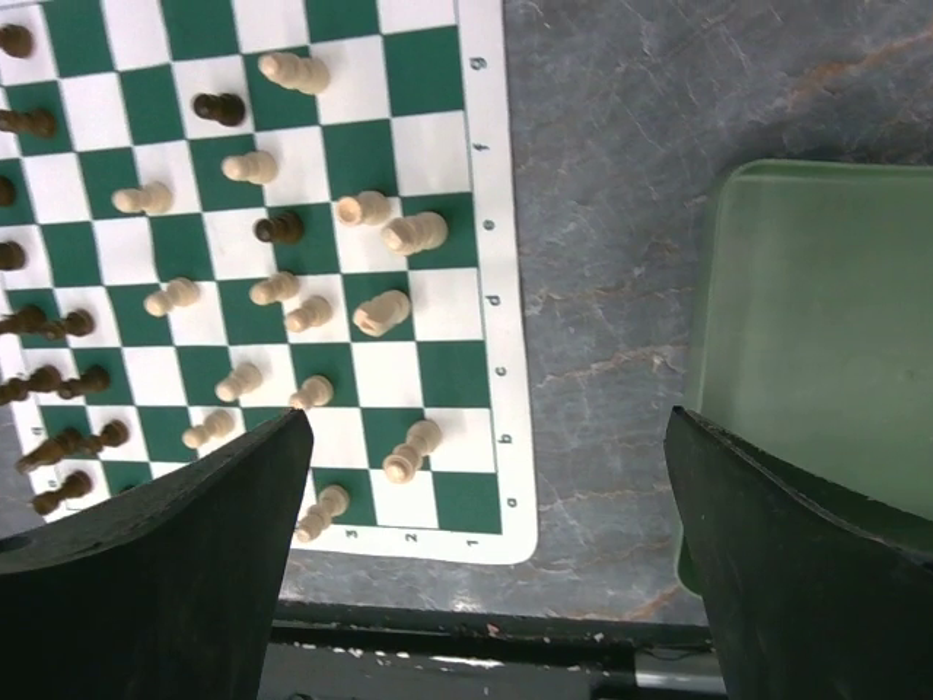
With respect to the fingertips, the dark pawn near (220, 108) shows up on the left side of the frame.
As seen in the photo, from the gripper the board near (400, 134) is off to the left.
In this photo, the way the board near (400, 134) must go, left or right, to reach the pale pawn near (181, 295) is left.
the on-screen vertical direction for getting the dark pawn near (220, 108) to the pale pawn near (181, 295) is down
